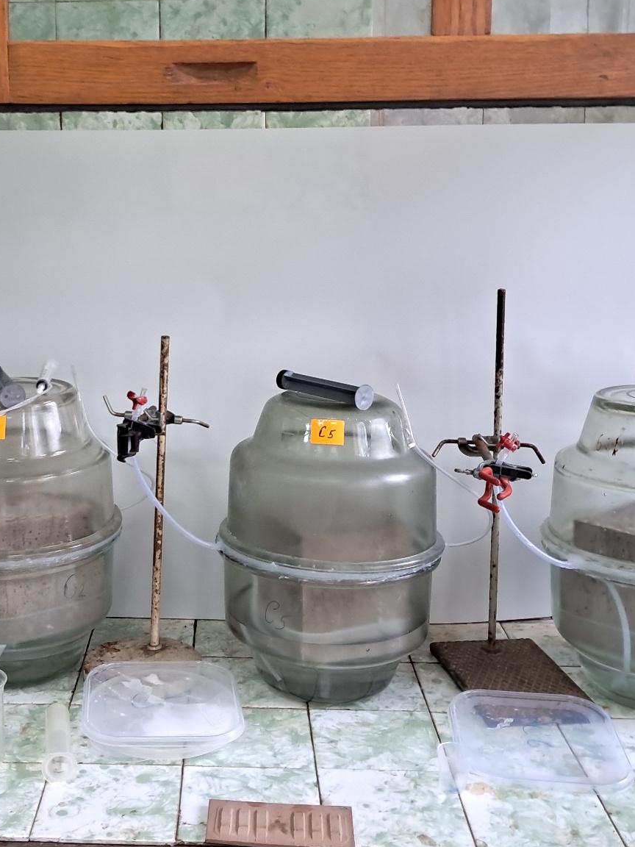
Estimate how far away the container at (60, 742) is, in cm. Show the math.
Edge pixels: (60, 702), (59, 782)
Physical size ≈ 9.4 cm
Size in the image = √((60 − 59)² + (782 − 702)²) = 80 px
Focal length ≈ 1170 px
Distance = focal length × physical size / size in the image = 1170 × 9.4 / 80 = 137.5 cm
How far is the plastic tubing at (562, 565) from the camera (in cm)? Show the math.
Edge pixels: (500, 498), (629, 676)
Physical size ≈ 28.3 cm
Size in the image = √((629 − 500)² + (676 − 498)²) = 220 px
Distance = focal length × physical size / size in the image = 1170 × 28.3 / 220 = 150.5 cm
